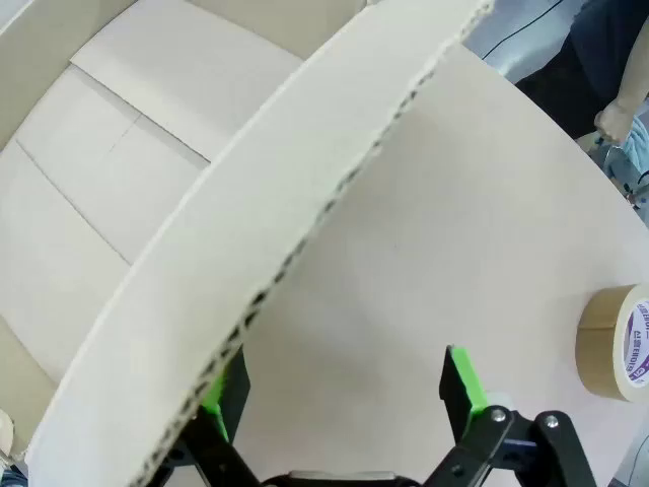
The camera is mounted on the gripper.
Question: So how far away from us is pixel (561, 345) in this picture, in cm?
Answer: Its depth is about 26.9 cm.

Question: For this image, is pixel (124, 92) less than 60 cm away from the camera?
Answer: yep

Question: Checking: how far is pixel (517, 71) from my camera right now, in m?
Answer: 1.407 m.

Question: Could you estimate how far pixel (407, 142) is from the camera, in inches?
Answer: I'd estimate 11.1 in.

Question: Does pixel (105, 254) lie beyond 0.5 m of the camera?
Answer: nope

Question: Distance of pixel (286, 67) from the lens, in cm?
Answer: 28.2 cm or so.

